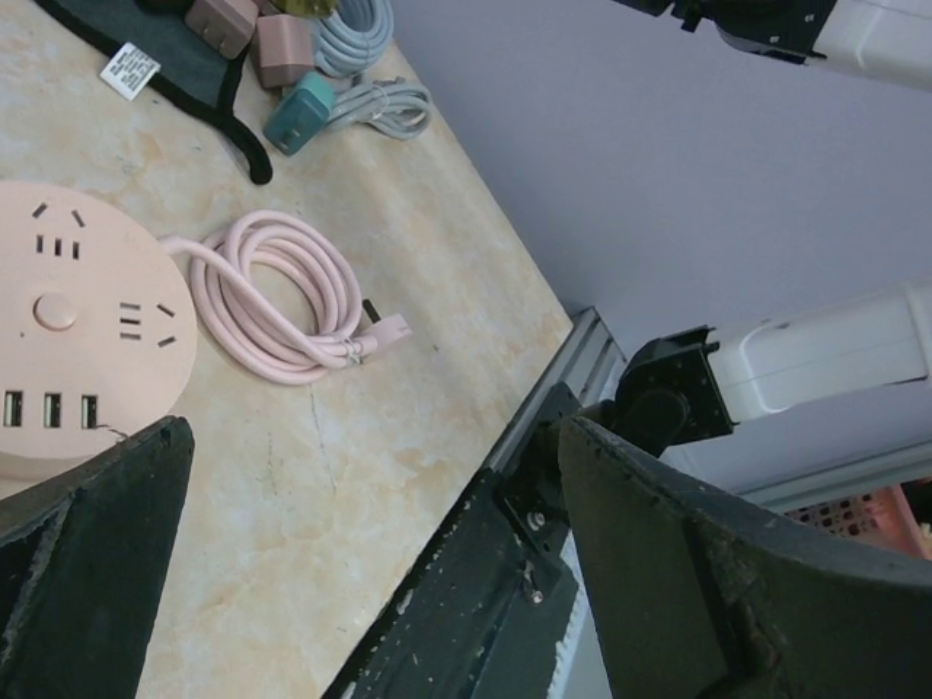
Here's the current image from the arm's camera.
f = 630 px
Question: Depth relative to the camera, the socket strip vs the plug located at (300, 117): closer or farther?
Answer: closer

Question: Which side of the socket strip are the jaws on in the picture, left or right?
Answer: right

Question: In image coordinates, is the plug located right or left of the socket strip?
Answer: right

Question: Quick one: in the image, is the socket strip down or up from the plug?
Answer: down

